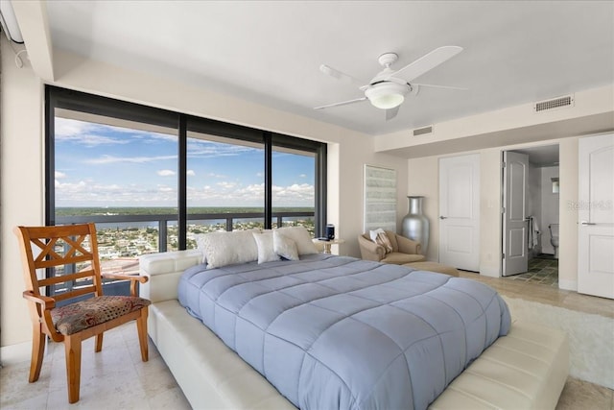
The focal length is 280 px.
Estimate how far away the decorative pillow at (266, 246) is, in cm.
291.4
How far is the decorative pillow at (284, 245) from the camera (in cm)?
297.9
